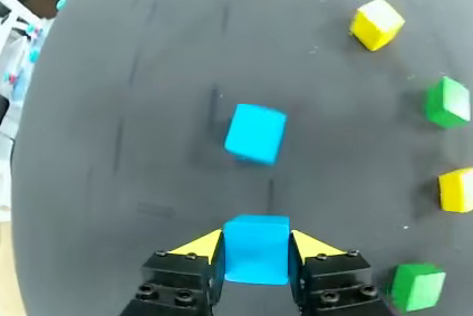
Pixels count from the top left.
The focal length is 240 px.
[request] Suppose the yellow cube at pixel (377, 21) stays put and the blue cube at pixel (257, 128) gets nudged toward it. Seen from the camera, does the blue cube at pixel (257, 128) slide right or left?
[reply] right
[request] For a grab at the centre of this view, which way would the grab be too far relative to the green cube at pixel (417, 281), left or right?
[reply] left
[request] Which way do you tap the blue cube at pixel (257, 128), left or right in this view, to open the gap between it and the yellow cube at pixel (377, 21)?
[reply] left
